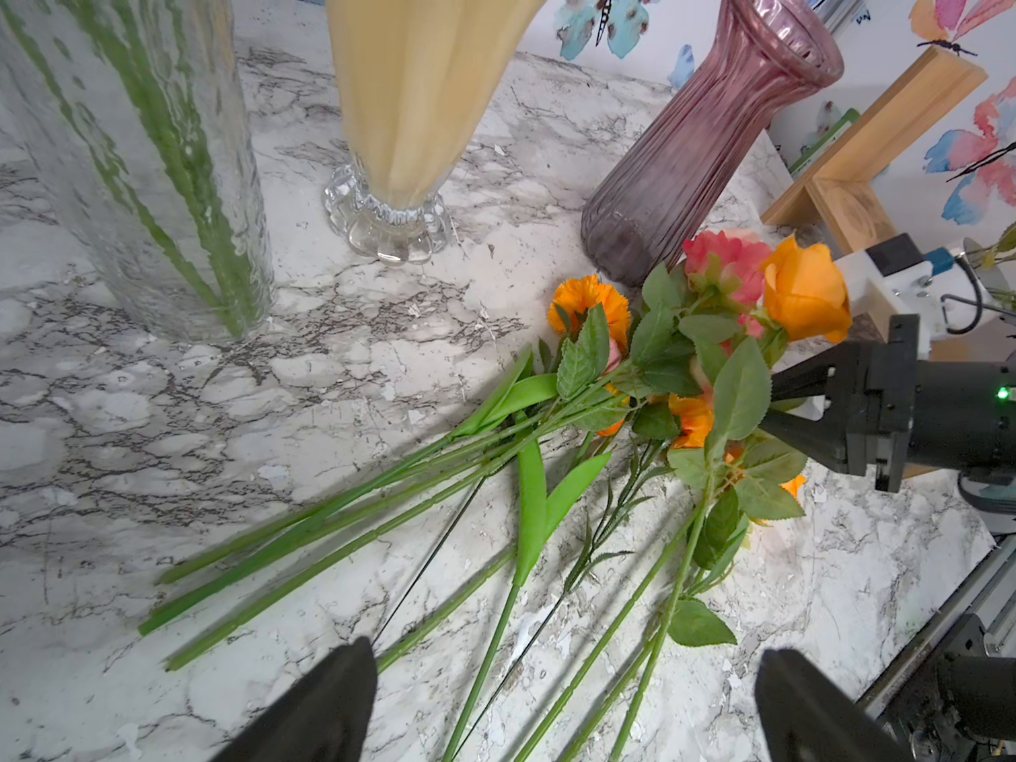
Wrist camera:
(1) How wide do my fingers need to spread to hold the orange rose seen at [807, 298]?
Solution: 1.8 inches
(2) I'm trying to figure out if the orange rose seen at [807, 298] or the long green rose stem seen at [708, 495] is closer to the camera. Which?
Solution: the orange rose
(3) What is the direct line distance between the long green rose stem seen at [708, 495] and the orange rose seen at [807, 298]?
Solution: 5.5 inches
